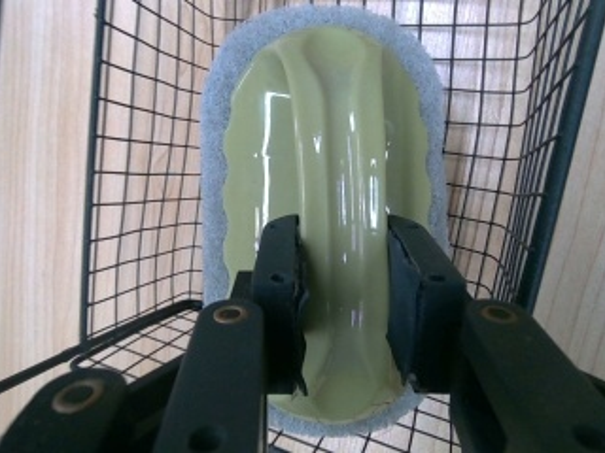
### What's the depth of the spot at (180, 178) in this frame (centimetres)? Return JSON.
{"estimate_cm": 22.8}

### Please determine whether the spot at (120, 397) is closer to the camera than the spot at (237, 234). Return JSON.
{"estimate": true}

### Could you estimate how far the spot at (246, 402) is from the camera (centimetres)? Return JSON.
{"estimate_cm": 5.4}

